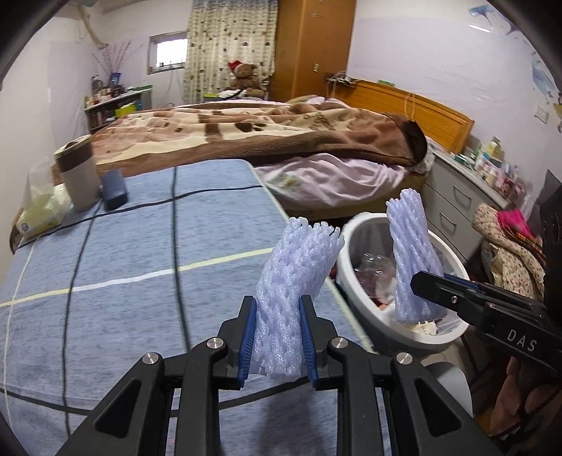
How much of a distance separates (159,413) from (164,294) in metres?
0.180

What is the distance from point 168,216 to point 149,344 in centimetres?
19.6

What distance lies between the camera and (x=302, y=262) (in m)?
0.127

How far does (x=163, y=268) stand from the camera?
0.752 feet

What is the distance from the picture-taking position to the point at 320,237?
14.0cm

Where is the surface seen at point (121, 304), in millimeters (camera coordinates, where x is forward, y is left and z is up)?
(186, 173, -64)

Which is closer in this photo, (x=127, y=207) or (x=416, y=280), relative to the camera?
(x=416, y=280)

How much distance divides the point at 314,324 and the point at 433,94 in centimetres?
164.1

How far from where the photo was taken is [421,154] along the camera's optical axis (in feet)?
2.287

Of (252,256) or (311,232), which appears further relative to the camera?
(252,256)

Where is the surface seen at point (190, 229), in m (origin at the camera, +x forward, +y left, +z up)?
(0.279, 0.121, 0.022)

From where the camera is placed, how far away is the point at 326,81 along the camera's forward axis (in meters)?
1.595

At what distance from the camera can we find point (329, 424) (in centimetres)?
13.0

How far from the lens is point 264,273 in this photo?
0.425ft

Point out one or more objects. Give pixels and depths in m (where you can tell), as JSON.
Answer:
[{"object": "blue-covered table", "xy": [123, 281], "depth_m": 0.206}, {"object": "dark blue case", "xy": [114, 189], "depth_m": 0.308}, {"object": "brown-and-white mug", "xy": [79, 172]}, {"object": "tissue pack", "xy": [42, 207]}, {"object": "pale purple foam net sleeve", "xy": [295, 270]}, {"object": "brown blanket", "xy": [267, 133]}]

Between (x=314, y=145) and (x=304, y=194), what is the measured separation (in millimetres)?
178

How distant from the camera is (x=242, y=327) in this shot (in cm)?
9.0

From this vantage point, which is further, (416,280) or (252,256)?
(252,256)
